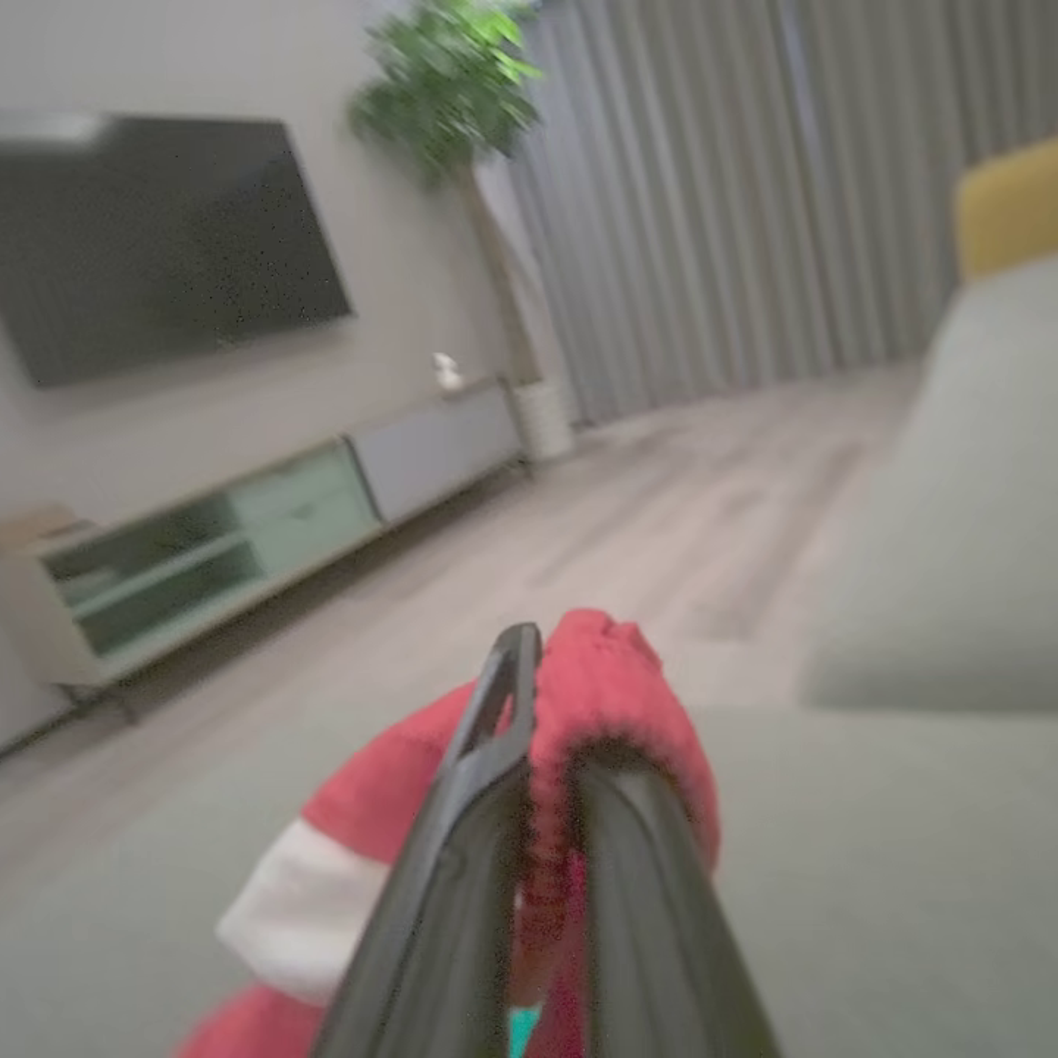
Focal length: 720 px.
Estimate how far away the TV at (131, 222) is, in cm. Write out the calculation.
Physical size ≈ 71.8 cm
Endpoints: (106, 115), (163, 358)
Apparent size = sqrt((163 - 106)^2 + (358 - 115)^2) = 250 px
Distance from the camera = focal length * physical size / apparent size = 720 * 71.8 / 250 = 206.8 cm
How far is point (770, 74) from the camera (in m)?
3.050
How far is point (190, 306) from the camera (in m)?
2.241
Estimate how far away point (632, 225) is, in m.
3.634
